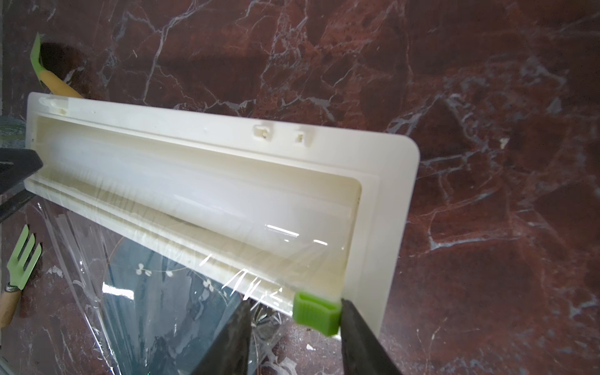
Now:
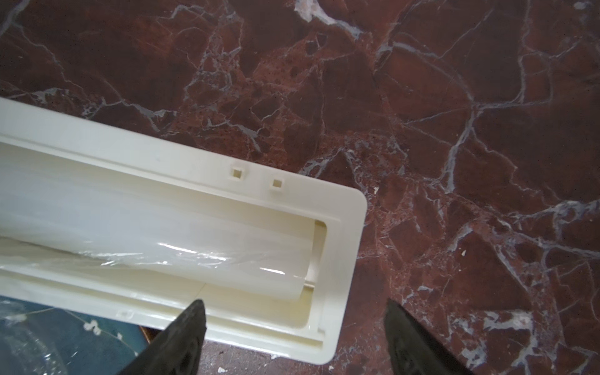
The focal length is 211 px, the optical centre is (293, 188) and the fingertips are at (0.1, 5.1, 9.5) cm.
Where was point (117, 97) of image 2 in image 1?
[214, 99]
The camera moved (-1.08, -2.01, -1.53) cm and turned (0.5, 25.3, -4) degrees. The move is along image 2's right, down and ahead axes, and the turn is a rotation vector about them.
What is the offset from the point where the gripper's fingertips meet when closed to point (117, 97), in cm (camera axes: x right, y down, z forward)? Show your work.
In image 1: (214, 99)
Lens distortion: small
With the camera's turn undone = (214, 99) rotated by (-0.5, -25.3, 4) degrees = (87, 61)
Disparity in y = 61 - 97 = -36 px
Pixels from centre = 61 - 188 = -127 px
Depth = (focal length * move down - pixels from centre * move ahead) / disparity = (211 * (-2.01) - (-127) * (-1.53)) / (-36) = (-424.11 - 194.31) / (-36) = -618.42 / (-36) = 17.2 cm
Right of the camera ~ -14.3 cm
Down from the camera ~ -7.0 cm
From the fingertips = (right, down, depth) - fingertips = (-14.3, -7.0, 17.2) - (0.1, 5.1, 9.5) = (-14.4, -12.1, 7.7) cm
Would the fingertips close on that exact spot? no
